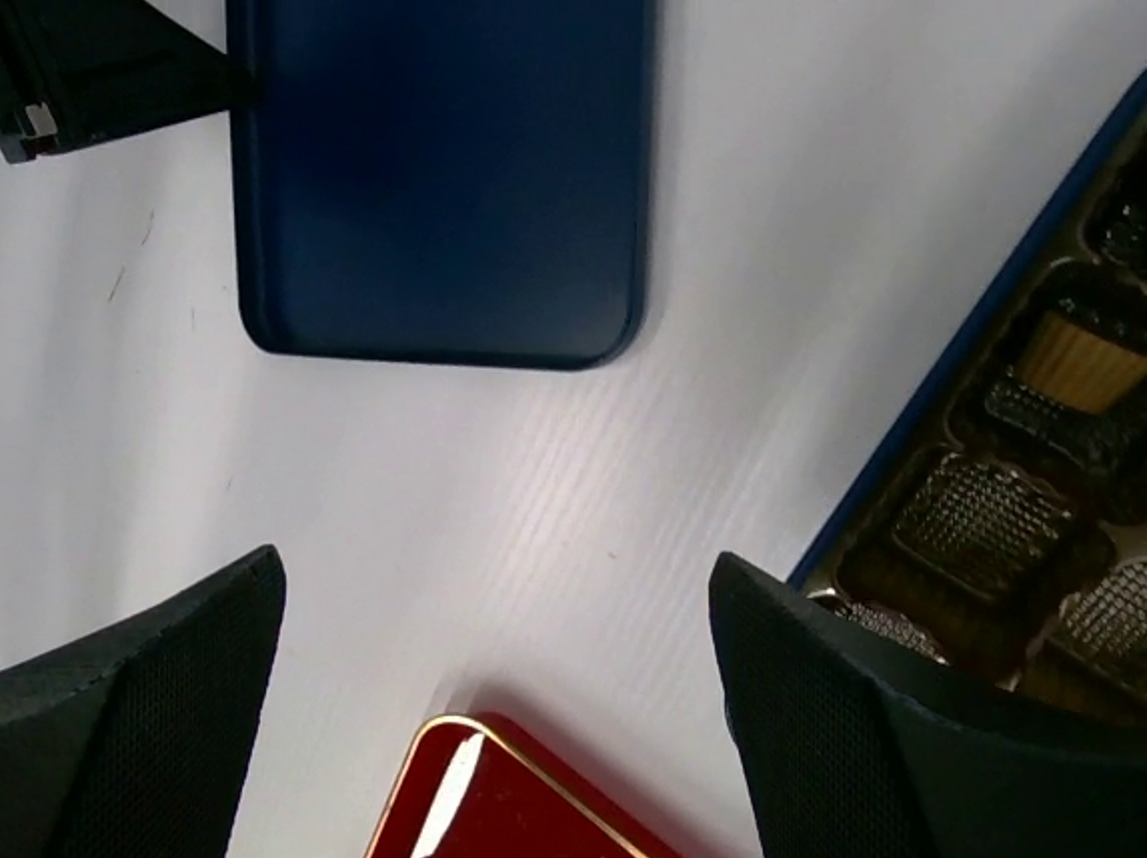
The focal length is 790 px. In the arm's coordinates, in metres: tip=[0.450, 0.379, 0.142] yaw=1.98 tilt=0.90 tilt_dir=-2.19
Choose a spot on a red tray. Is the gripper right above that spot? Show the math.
Red tray: pixel (531, 855)
Spot straight below the gripper: (701, 486)
Gap right in the picture ≈ -0.065 m
Gap up in the picture ≈ -0.155 m
Picture right, in the arm's axes = (cos(yaw), sin(yaw)) = (cos(1.98), sin(1.98)) = (-0.398, 0.917)
Picture up, in the arm's axes = (-sin(yaw), cos(yaw)) = (-0.917, -0.398)
Move = gap right * picture right + gap up * picture up = -0.065 * (-0.398, 0.917) + (-0.155) * (-0.917, -0.398) = (0.168, 0.002) m
Goal = tip + move = (0.450, 0.379) + (0.168, 0.002) = (0.618, 0.381) m
Length of the move = sqrt(0.168^2 + 0.002^2) = 0.168 m
Lined up (within 0.02 m)? 0.168 >= 0.02, so no
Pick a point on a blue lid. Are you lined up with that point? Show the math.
Blue lid: pixel (441, 145)
Spot straight below the gripper: (701, 486)
Gap right in the picture ≈ -0.099 m
Gap up in the picture ≈ 0.115 m
Picture right, in the arm's axes = (cos(yaw), sin(yaw)) = (cos(1.98), sin(1.98)) = (-0.398, 0.917)
Picture up, in the arm's axes = (-sin(yaw), cos(yaw)) = (-0.917, -0.398)
Move = gap right * picture right + gap up * picture up = -0.099 * (-0.398, 0.917) + 0.115 * (-0.917, -0.398) = (-0.066, -0.137) m
Goal = tip + move = (0.450, 0.379) + (-0.066, -0.137) = (0.384, 0.242) m
Length of the move = sqrt((-0.066)^2 + (-0.137)^2) = 0.152 m
Lined up (within 0.02 m)? 0.152 >= 0.02, so no
